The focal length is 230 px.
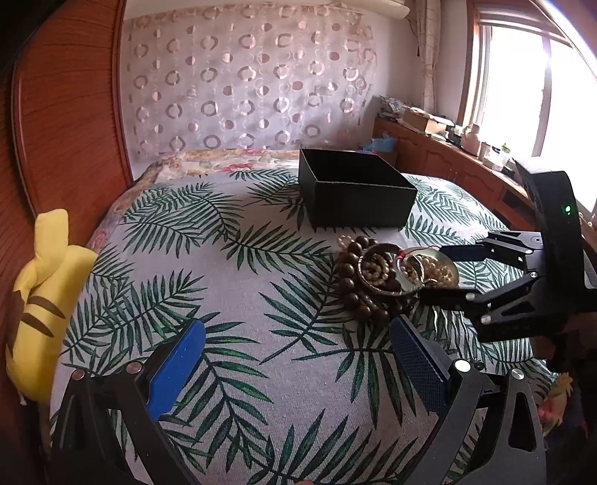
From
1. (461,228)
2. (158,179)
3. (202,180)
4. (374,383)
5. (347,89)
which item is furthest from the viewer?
(347,89)

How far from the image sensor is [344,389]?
0.425 feet

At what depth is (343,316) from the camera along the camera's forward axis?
6.87 inches

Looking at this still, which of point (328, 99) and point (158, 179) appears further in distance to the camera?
point (328, 99)

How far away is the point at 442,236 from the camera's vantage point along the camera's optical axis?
27.0 centimetres

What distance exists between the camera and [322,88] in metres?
1.68

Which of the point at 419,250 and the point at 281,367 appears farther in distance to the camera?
the point at 419,250

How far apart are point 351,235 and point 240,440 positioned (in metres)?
0.23

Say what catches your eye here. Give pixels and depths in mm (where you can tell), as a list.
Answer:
- wooden counter [447,164]: 1266 mm
- wooden wardrobe [63,130]
- yellow plush toy [40,276]

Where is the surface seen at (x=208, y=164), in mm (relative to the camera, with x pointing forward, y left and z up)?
(1146, 499, 499)

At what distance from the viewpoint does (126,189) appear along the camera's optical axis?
0.94 metres

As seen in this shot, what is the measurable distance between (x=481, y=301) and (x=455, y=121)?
2.15 m

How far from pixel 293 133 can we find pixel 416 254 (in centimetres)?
206.2

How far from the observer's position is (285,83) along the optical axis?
1.60 m

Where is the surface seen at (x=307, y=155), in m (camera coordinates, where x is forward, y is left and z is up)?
(0.316, -0.014, 0.144)

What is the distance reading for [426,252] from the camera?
217mm

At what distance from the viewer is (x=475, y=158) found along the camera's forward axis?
114.0 centimetres

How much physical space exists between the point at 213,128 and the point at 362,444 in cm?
218.2
